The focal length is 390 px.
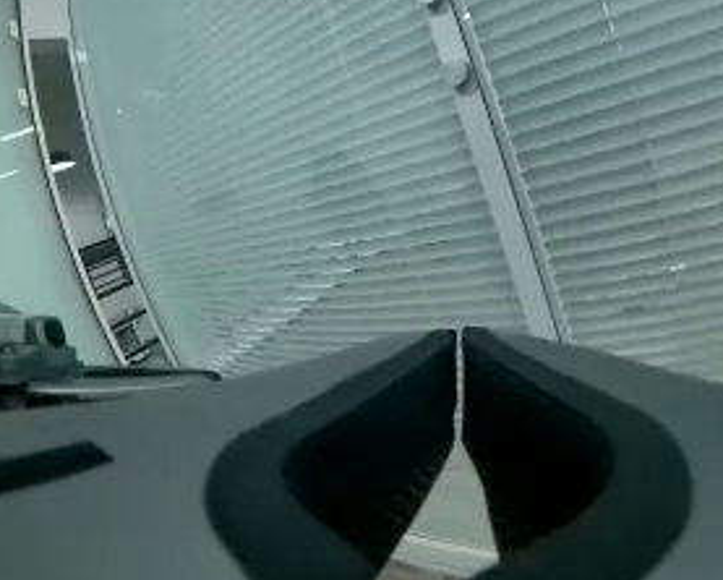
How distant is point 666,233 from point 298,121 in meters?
0.51

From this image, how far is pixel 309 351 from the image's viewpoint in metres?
0.81

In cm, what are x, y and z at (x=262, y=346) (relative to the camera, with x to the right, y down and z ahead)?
(-21.3, 12.5, 90.8)

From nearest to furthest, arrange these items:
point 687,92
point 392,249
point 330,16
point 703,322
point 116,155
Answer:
point 687,92
point 703,322
point 330,16
point 392,249
point 116,155

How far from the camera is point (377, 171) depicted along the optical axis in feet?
1.69

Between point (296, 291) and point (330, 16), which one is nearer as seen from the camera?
point (330, 16)

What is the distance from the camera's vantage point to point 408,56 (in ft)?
1.34

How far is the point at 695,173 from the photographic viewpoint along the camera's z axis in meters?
0.29

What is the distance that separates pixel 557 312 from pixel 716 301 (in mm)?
185

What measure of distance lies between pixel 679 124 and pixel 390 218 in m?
0.38

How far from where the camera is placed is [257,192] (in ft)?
2.23

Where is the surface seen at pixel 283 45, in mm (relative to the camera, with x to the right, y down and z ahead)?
(-131, -343, 507)

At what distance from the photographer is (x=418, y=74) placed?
1.353 feet

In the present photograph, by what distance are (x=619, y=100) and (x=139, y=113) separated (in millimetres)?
956

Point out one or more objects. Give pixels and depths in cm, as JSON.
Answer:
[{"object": "post", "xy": [455, 84], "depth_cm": 35.8}]

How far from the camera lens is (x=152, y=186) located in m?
0.91

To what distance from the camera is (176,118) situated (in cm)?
73.9

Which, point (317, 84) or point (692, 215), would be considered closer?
point (692, 215)
